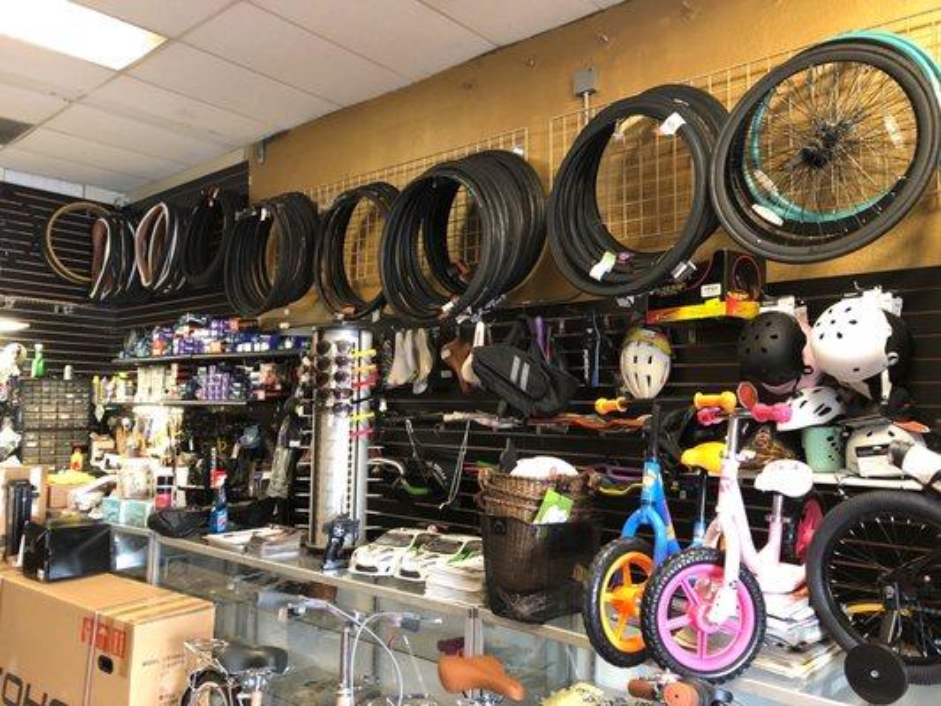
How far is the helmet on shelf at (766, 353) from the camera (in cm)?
218.0
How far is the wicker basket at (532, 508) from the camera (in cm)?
226.6
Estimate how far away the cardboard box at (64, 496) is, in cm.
431.6
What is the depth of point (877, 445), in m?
2.047
